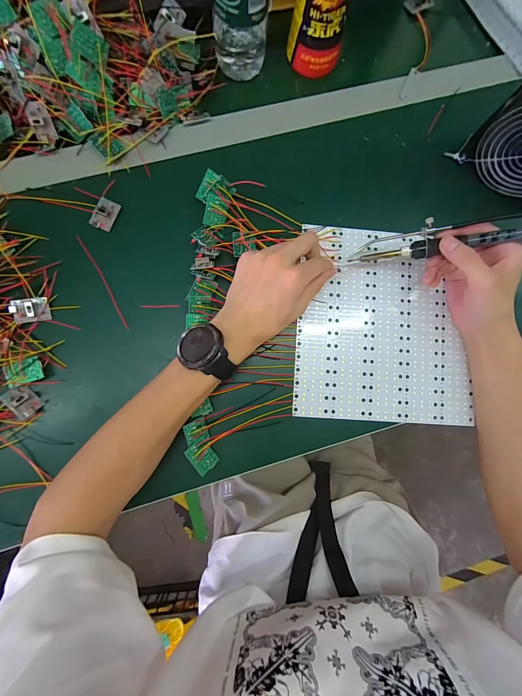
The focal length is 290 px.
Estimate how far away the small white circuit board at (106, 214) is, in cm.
34.8
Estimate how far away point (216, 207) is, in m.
0.35
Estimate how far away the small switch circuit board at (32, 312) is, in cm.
32.7
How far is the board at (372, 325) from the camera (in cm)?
36.3
